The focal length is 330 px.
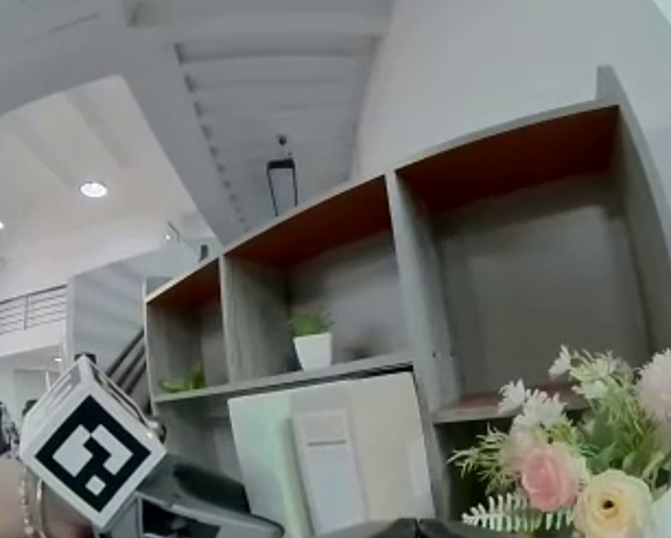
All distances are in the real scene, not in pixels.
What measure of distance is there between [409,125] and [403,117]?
0.106 m

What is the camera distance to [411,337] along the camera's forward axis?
32.2 centimetres

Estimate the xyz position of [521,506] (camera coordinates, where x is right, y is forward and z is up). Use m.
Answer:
(0.106, 0.139, -0.138)

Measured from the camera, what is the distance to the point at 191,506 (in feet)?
0.603

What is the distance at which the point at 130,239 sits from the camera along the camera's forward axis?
16.625ft

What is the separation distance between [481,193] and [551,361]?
0.241 meters

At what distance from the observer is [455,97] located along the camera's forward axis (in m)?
0.891

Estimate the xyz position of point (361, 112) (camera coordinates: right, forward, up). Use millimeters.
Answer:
(149, 2374, 1115)

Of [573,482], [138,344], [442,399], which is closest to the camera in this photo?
[573,482]

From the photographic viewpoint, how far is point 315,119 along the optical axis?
248.5 centimetres

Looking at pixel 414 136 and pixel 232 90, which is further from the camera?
pixel 232 90

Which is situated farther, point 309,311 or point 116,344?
point 116,344

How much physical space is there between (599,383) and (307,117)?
102.49 inches

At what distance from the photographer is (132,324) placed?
3.997 m

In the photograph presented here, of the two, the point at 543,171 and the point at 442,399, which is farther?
the point at 543,171

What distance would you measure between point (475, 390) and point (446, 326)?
9.6 cm

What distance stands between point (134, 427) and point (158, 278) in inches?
25.79

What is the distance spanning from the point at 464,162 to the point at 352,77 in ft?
6.918

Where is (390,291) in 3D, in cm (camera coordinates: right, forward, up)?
(8.2, 49.9, -3.3)

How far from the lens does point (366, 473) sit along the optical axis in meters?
0.207

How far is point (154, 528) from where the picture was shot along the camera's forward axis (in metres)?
0.169

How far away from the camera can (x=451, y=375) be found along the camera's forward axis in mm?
363

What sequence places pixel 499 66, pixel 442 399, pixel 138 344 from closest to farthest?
pixel 442 399
pixel 499 66
pixel 138 344
